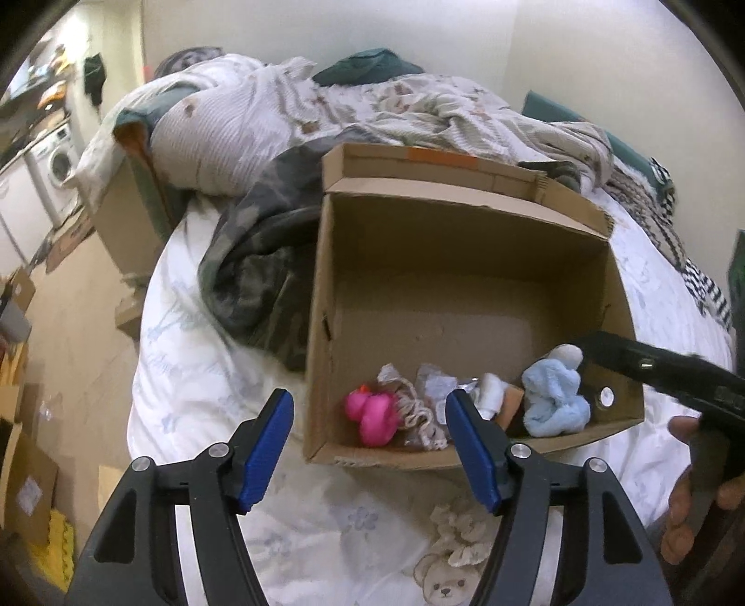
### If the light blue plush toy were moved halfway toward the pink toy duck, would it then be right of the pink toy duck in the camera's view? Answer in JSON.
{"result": "yes"}

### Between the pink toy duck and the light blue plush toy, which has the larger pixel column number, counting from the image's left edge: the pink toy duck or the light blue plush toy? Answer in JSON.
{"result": "the light blue plush toy"}

